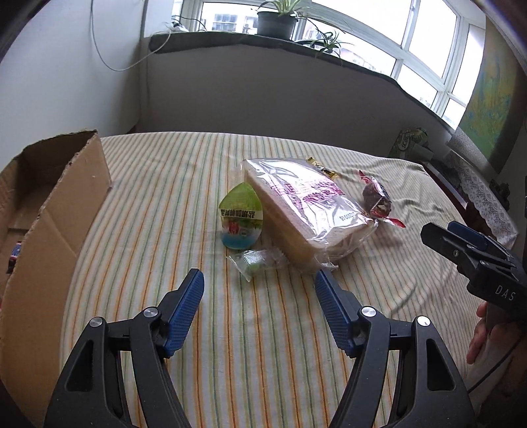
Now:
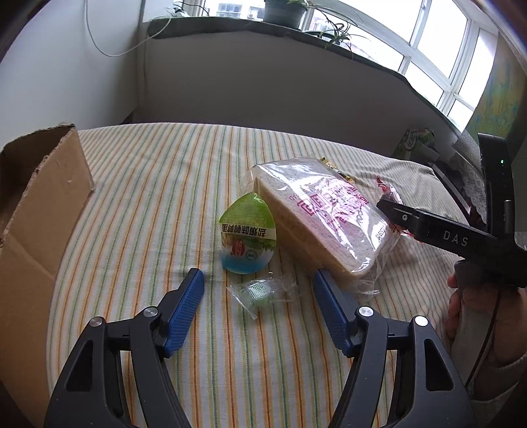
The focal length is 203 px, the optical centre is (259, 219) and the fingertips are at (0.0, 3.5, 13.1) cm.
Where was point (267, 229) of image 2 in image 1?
[256, 211]
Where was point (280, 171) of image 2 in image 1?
[266, 166]
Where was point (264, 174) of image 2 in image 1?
[251, 167]
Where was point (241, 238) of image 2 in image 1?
[235, 219]
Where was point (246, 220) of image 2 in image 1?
[239, 205]
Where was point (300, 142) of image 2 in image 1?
[290, 145]
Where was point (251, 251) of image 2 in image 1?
[244, 229]
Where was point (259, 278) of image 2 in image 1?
[252, 249]
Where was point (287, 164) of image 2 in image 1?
[274, 161]
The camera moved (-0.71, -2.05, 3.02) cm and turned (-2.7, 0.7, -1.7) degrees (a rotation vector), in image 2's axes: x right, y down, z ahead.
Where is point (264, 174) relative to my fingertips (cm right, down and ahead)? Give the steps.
In image 1: (251, 167)
Lens distortion: too large to triangulate
Estimated depth ≈ 13.3 cm
Right of the camera = (x − centre x) × depth / focal length = (264 − 259) × 13.3 / 203 = 0.3 cm
Down from the camera = (y − centre y) × depth / focal length = (174 − 219) × 13.3 / 203 = -2.9 cm
Offset = (right, down, depth) − fingertips = (0.3, -2.9, 13.3) − (0.0, 3.5, 13.1) = (0.3, -6.4, 0.2) cm
If I closed now, would that point be between the fingertips? no
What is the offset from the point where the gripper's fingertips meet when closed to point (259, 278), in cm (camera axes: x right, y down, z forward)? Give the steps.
In image 1: (252, 249)
Lens distortion: small
Without the rotation = (252, 249) rotated by (2.7, -0.7, 1.7) degrees = (249, 239)
Parallax in y = 239 − 278 = -39 px
Pixels from centre = 239 − 219 = 20 px
Depth = (focal length × move down − pixels from centre × move ahead) / parallax = (203 × (-2.05) − 20 × 3.02) / (-39) = (-416.15 − 60.4) / (-39) = -476.55 / (-39) = 12.2 cm
Right of the camera ≈ 0.0 cm
Down from the camera ≈ 3.7 cm
Offset = (right, down, depth) − fingertips = (0.0, 3.7, 12.2) − (0.0, 3.5, 13.1) = (0.0, 0.2, -0.9) cm
If I closed now, would that point be between the fingertips? yes
